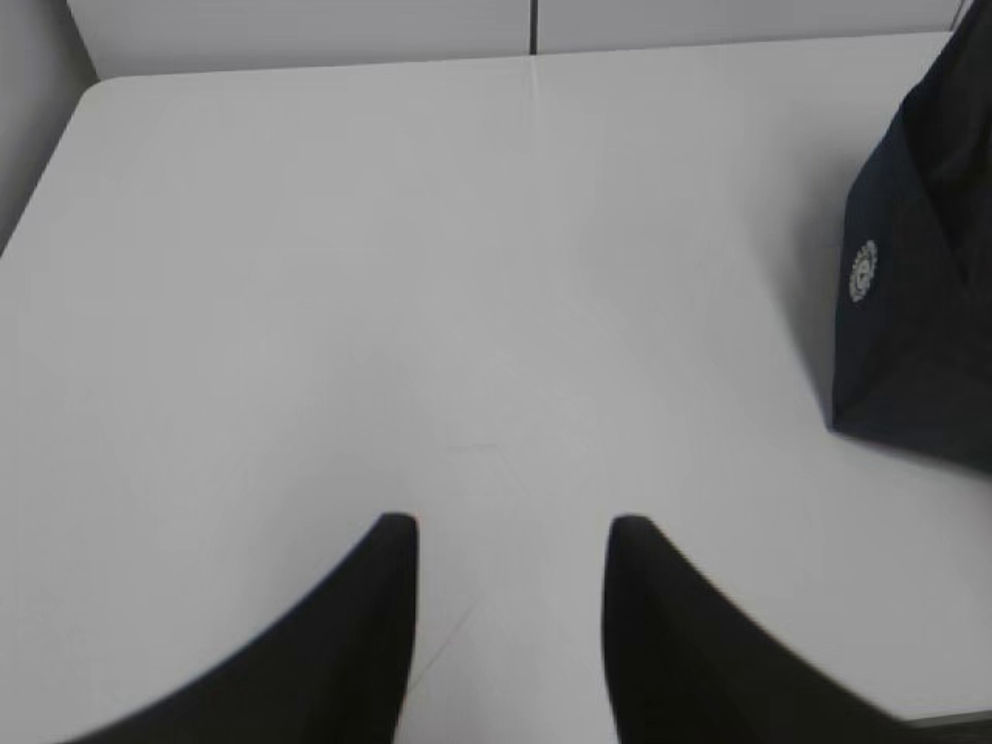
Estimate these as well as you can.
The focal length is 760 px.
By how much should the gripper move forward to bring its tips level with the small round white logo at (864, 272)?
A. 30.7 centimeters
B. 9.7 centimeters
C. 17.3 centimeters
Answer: A
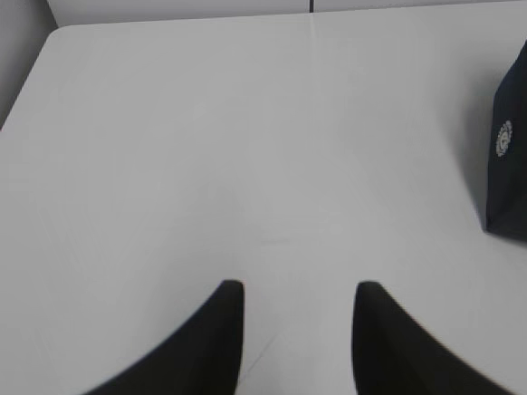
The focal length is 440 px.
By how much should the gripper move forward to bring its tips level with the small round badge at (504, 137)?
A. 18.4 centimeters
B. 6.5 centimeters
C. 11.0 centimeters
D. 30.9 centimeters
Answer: D
